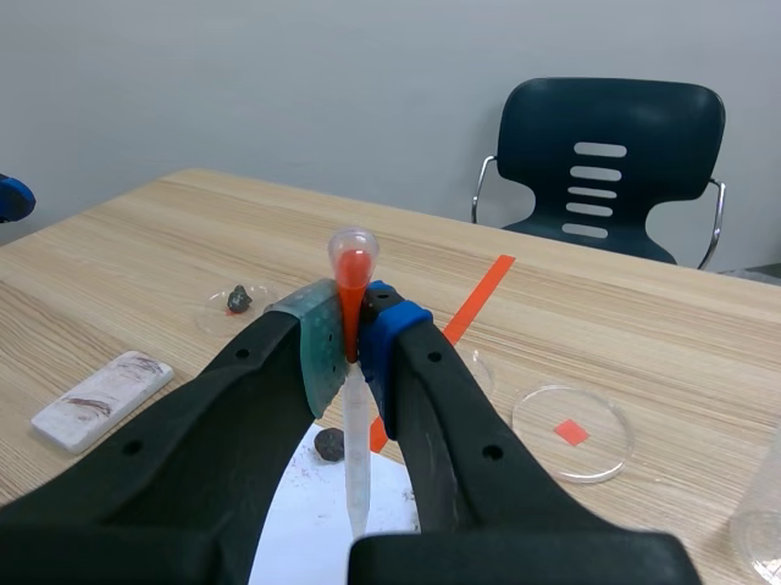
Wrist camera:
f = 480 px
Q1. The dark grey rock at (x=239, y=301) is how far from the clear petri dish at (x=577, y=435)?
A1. 368 mm

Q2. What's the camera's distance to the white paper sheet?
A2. 319 mm

